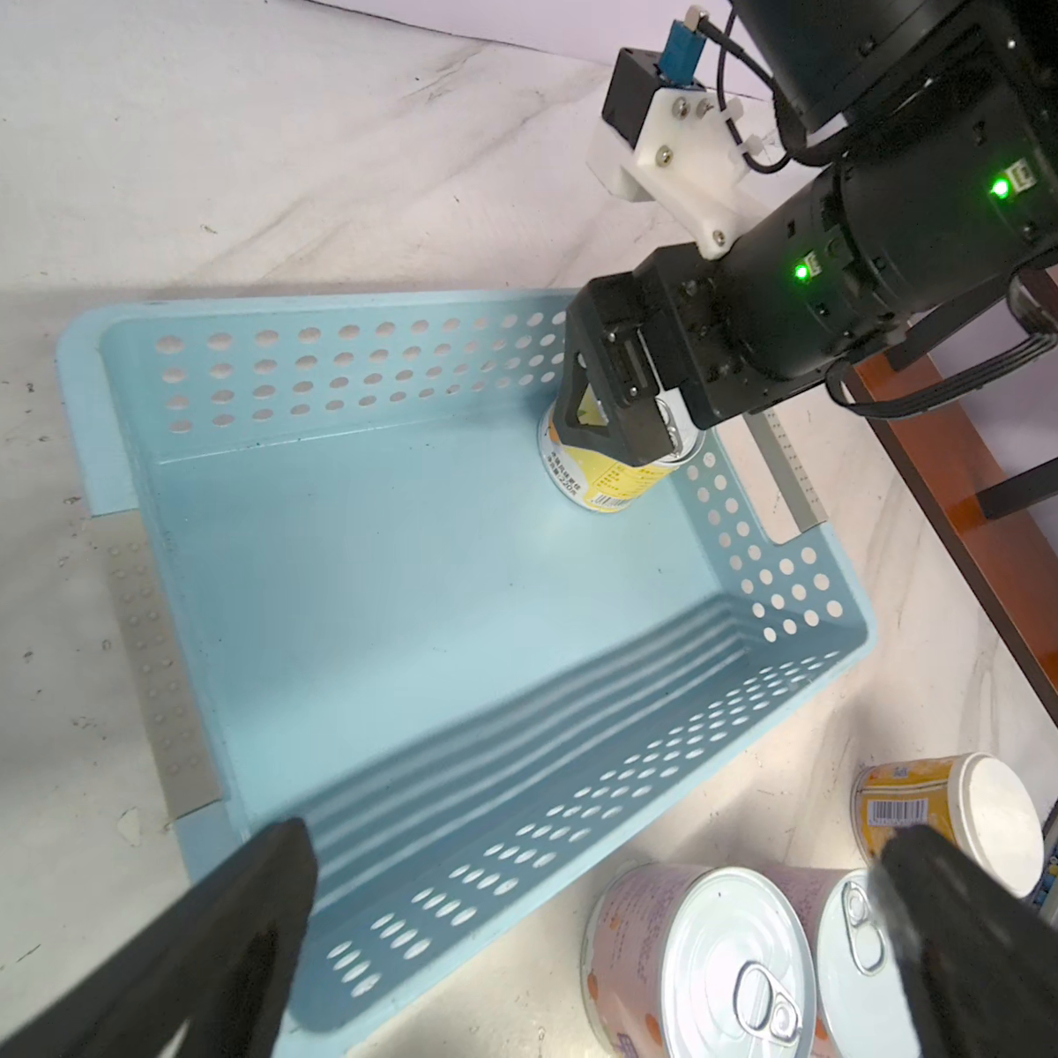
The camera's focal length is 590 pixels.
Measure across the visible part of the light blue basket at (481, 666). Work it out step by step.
Real size: about 21.9 cm
Edges: (190, 301), (604, 856)
Size in pixels = sqrt((604 - 190)^2 + (856 - 301)^2) = 692 px
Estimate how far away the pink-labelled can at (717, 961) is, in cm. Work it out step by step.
Real size: about 9.5 cm
Edges: (582, 961), (811, 961)
Size in pixels = 811 - 582 = 229 px
Depth = focal length * real size / size in pixels = 590 * 9.5 / 229 = 24.5 cm
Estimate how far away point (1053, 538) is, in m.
0.635
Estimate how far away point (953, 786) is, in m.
0.318
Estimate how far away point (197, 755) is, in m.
0.153
